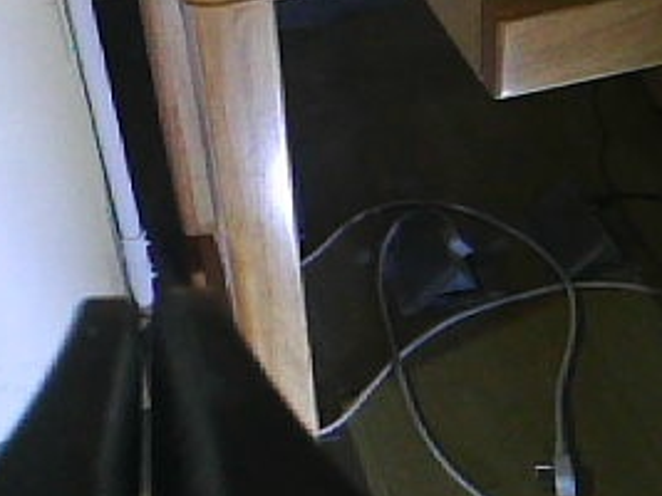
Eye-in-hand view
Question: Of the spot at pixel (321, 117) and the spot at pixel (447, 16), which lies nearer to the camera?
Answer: spot at pixel (447, 16)

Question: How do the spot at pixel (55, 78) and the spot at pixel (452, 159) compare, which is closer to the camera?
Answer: spot at pixel (55, 78)

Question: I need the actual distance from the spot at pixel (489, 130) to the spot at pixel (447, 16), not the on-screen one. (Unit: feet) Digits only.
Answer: 3.3

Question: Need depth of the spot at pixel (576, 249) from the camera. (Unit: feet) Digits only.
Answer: 4.8

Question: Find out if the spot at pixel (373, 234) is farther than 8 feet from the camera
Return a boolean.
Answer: False

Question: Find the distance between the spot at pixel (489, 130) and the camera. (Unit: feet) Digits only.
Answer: 5.3

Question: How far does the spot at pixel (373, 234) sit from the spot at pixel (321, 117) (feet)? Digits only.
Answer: 0.7

